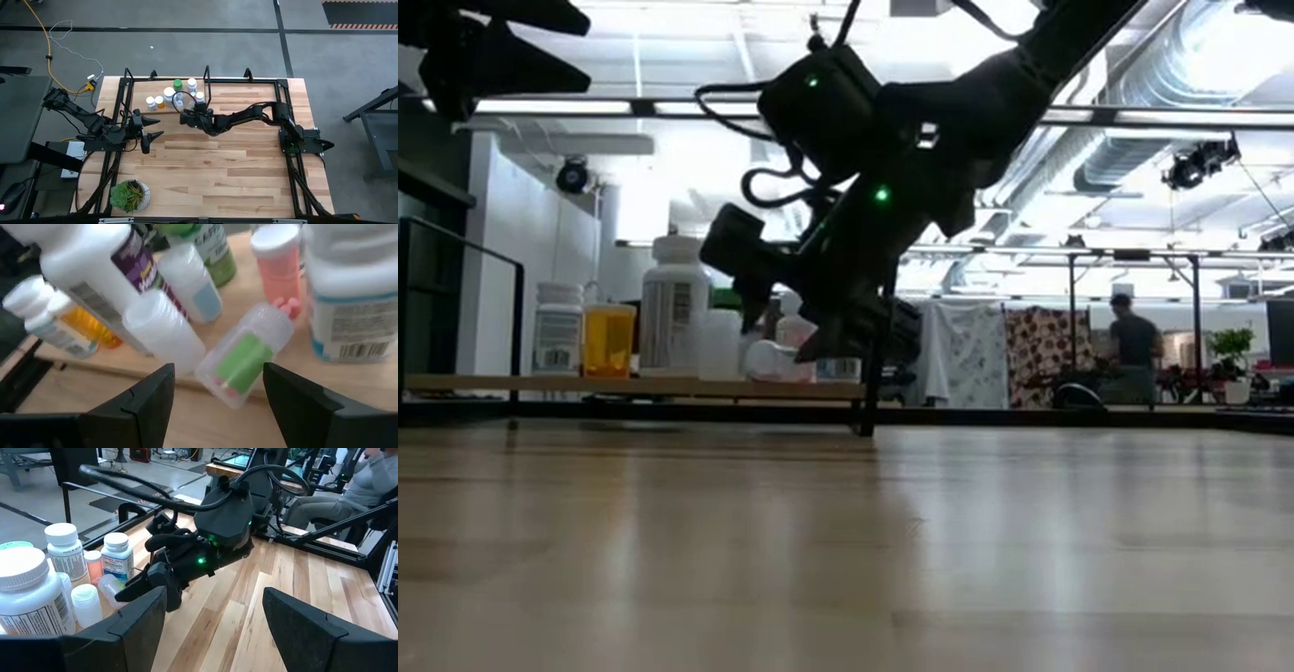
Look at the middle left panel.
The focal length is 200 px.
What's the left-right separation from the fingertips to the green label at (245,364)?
1.2 cm to the right
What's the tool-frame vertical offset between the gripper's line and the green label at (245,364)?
0.2 cm up
